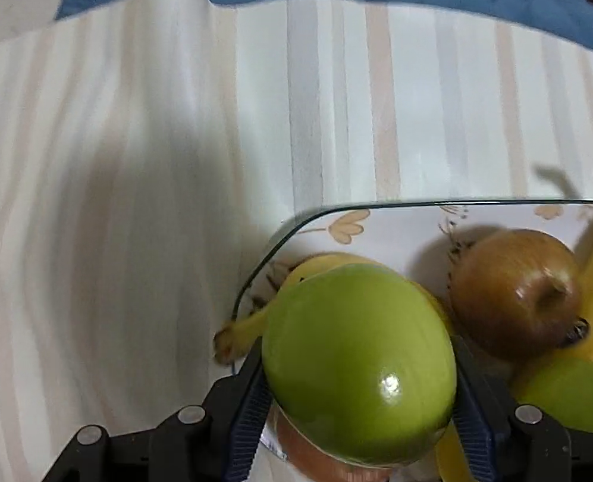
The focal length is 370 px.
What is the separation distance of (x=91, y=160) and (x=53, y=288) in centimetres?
7.0

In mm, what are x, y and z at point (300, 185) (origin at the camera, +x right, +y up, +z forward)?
(2, 28, 183)

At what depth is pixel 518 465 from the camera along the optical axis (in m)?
0.054

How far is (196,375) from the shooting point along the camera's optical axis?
17.8 cm

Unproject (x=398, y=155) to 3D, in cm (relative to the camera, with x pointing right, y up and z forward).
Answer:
(5.2, 4.5, 18.2)

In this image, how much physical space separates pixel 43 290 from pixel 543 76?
31.4 cm

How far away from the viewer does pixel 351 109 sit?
17.7 cm

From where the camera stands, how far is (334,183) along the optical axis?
0.183 m

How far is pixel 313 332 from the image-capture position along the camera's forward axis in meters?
0.084

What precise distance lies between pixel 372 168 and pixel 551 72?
14.0 cm

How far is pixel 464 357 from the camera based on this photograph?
0.092m

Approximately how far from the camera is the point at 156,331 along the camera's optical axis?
0.575 ft

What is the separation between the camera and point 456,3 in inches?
7.11

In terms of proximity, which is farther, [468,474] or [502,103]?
[502,103]

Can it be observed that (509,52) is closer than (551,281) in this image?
No

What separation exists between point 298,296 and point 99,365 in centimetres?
13.2
